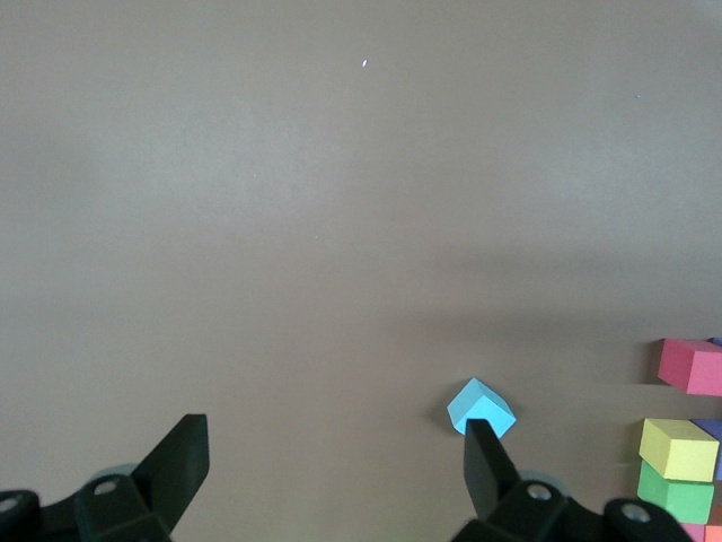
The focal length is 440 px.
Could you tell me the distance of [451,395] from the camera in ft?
2.102

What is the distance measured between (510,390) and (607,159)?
346 millimetres

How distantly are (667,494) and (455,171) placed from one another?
53.1cm

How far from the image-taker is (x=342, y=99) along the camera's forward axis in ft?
1.898

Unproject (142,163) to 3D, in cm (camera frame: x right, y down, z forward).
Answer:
(-30.5, -15.5, 59.8)

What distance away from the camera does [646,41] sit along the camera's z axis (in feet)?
1.828

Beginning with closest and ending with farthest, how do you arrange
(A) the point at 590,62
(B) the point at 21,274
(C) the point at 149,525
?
(C) the point at 149,525
(A) the point at 590,62
(B) the point at 21,274

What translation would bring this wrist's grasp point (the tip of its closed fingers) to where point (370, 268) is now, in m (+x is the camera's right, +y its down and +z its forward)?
(0.019, -0.073, 0.450)

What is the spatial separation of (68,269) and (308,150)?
1.269 ft

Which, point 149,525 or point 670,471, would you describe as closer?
point 149,525

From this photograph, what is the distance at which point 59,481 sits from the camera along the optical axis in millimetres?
680

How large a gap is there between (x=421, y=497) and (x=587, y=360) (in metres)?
0.322

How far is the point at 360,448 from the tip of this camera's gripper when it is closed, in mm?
532

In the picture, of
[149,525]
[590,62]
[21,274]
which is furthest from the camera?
[21,274]

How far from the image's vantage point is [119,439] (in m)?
0.666

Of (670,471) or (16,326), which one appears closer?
(670,471)

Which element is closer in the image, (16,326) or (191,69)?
(191,69)

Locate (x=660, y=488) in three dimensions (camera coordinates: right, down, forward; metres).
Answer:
(0.416, 0.299, 0.610)

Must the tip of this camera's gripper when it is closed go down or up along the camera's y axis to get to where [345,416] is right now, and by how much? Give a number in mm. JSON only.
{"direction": "down", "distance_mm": 146}

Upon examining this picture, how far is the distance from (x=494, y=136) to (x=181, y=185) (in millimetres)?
432

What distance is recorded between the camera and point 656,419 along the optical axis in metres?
0.638

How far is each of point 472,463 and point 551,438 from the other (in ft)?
1.930

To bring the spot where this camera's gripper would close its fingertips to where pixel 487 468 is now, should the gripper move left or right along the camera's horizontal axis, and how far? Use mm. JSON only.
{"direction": "right", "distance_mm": 45}

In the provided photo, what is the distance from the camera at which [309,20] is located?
1.849ft

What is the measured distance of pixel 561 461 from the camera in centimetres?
65.4

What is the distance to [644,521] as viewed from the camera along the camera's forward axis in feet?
0.304

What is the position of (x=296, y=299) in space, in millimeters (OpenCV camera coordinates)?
(-97, 34, 624)
